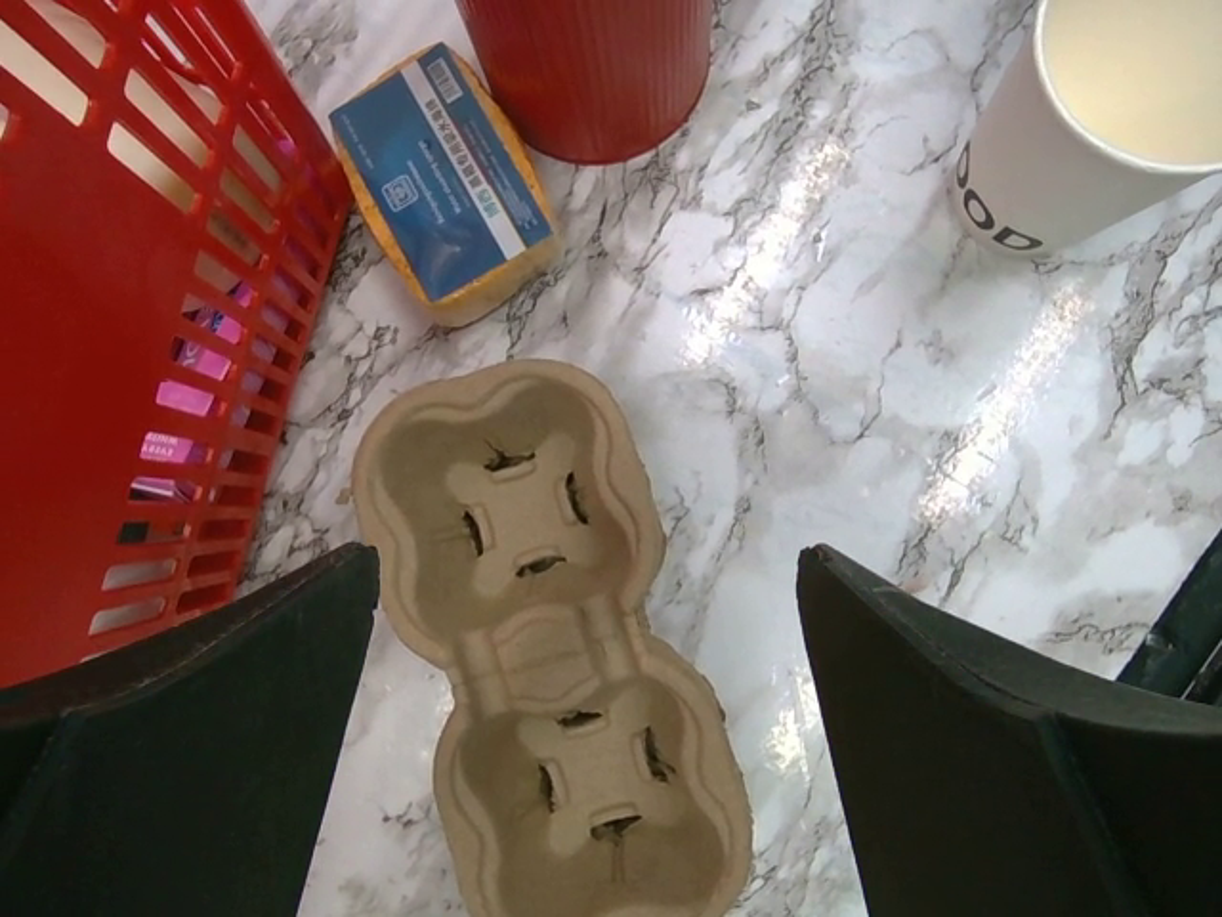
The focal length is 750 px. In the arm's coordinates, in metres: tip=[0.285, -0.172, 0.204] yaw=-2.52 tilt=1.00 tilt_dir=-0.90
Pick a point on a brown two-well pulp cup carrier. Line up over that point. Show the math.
Brown two-well pulp cup carrier: at (592, 797)
Going straight down, the gripper lands at: (625, 560)
Error right in the image: about -0.017 m
Error up in the image: about -0.094 m
Image right, in the arm's axes = (cos(yaw), sin(yaw)) = (cos(-2.52), sin(-2.52)) = (-0.813, -0.582)
Image up, in the arm's axes = (-sin(yaw), cos(yaw)) = (0.582, -0.813)
Move = error right * image right + error up * image up = -0.017 * (-0.813, -0.582) + (-0.094) * (0.582, -0.813) = (-0.041, 0.086) m
Goal = tip + move = (0.285, -0.172) + (-0.041, 0.086) = (0.244, -0.086) m
Distance to move = sqrt((-0.041)^2 + 0.086^2) = 0.095 m
Lined up before the move (within 0.02 m)? 0.095 >= 0.02, so no
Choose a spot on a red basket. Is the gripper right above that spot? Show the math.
Red basket: at (121, 268)
Going straight down, the gripper lands at: (625, 560)
Error right in the image: about -0.138 m
Error up in the image: about 0.083 m
Image right, in the arm's axes = (cos(yaw), sin(yaw)) = (cos(-2.52), sin(-2.52)) = (-0.813, -0.582)
Image up, in the arm's axes = (-sin(yaw), cos(yaw)) = (0.582, -0.813)
Move = error right * image right + error up * image up = -0.138 * (-0.813, -0.582) + 0.083 * (0.582, -0.813) = (0.161, 0.013) m
Goal = tip + move = (0.285, -0.172) + (0.161, 0.013) = (0.446, -0.159) m
Distance to move = sqrt(0.161^2 + 0.013^2) = 0.162 m
Lined up (within 0.02 m)? 0.162 >= 0.02, so no
